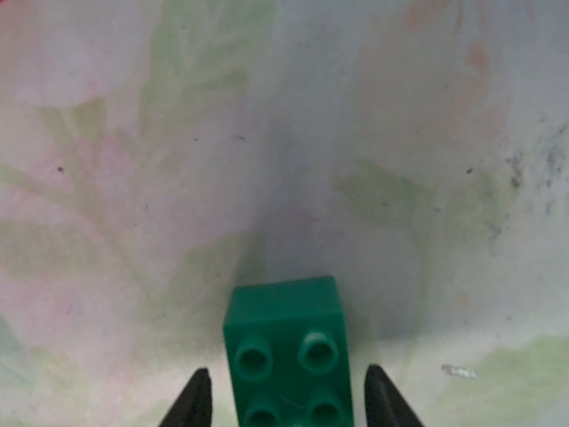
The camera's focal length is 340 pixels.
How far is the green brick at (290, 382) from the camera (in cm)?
8.7
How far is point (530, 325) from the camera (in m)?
0.109
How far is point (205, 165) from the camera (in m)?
0.101
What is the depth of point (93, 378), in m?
0.115
